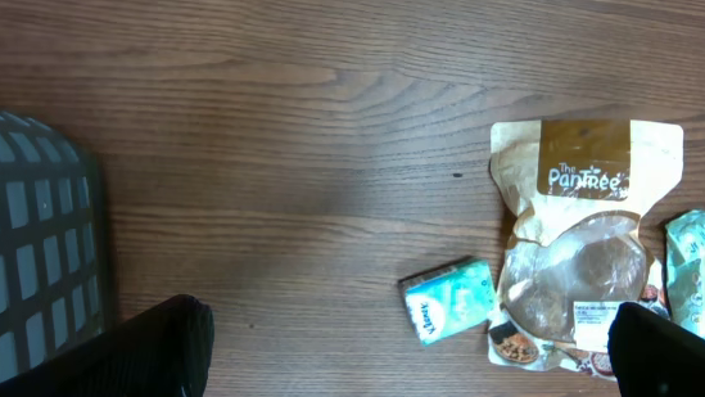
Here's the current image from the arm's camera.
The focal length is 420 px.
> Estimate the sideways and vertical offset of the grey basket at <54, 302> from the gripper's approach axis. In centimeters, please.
Left 19.8 cm and down 9.5 cm
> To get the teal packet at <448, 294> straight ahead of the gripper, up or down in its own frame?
Down
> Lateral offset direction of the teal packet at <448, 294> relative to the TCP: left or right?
Right
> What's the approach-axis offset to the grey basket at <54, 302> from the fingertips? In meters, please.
~0.105 m
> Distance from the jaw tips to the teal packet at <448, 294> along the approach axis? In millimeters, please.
~198 mm
